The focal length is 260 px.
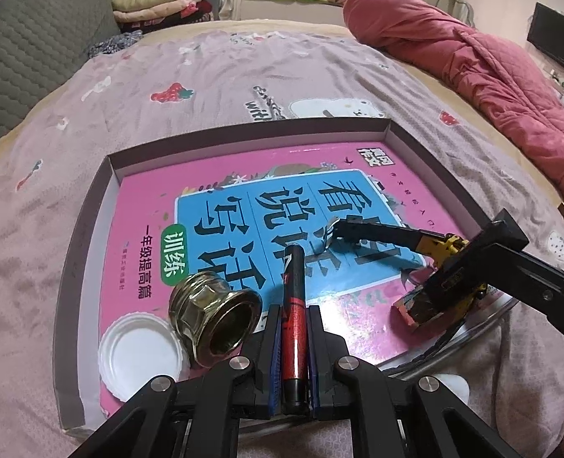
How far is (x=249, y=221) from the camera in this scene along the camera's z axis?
0.606 ft

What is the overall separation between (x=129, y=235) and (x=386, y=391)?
19.0 centimetres

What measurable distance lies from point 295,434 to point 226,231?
5.39 inches

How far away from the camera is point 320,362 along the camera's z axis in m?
0.079

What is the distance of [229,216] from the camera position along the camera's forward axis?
18.8 cm

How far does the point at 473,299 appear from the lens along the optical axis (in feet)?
0.367

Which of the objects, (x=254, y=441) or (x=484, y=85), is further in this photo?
(x=484, y=85)

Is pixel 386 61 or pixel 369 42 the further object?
pixel 369 42

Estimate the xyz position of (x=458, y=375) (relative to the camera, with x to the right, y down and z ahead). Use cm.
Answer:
(11.7, 9.6, 12.1)

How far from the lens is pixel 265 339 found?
91mm

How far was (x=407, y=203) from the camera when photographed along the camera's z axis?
207 mm

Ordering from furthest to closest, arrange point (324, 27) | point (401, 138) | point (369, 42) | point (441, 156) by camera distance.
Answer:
point (324, 27)
point (369, 42)
point (441, 156)
point (401, 138)

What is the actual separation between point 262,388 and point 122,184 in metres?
0.222

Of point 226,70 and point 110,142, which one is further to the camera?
point 226,70

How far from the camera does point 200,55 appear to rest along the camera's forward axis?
47.5cm

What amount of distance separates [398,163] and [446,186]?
0.061m

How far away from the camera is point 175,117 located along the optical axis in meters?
0.305

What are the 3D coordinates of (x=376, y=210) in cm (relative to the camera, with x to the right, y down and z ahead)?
(7.6, -1.6, 19.9)

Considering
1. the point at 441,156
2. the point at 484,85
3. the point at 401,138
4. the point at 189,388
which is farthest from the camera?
the point at 484,85

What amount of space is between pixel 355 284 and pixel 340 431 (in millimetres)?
90

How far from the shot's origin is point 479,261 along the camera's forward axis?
9.5 centimetres

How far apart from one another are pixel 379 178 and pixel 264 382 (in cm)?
20.9

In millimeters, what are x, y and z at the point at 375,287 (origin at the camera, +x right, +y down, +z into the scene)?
(59, 37, 153)
